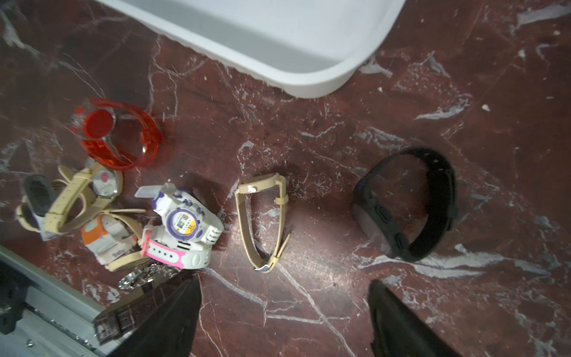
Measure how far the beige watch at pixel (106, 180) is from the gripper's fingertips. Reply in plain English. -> Around 230 millimeters to the beige watch at pixel (106, 180).
